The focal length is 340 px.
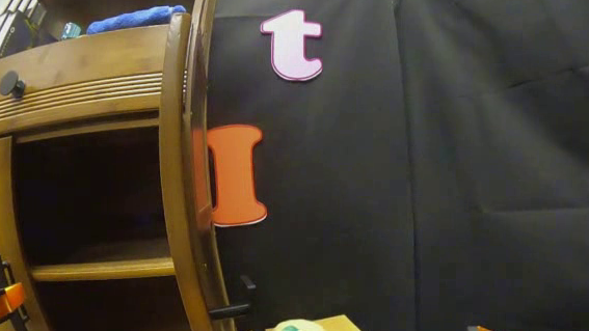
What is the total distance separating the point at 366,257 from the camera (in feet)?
3.591

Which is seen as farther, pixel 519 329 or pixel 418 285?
pixel 418 285

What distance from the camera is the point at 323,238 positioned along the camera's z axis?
108.7 centimetres

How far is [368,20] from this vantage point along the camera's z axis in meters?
1.186

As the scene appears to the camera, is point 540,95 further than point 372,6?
No

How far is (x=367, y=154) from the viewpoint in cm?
113.1

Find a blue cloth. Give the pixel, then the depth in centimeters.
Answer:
(133,20), 46.2 centimeters

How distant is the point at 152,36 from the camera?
1.459 feet

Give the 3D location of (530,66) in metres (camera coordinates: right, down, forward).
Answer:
(0.595, -0.320, 0.679)

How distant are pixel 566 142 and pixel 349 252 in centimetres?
79.2

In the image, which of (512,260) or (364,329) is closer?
(512,260)

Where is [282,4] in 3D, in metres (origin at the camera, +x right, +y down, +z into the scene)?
(-0.082, -0.684, 1.124)

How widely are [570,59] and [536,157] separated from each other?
30.3 centimetres

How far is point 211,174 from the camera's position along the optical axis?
1044mm

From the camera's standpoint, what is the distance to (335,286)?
3.535 feet

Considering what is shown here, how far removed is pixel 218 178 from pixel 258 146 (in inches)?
6.76

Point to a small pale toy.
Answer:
(304, 330)

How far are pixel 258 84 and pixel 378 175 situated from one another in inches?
21.51

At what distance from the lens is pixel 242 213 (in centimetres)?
105.7
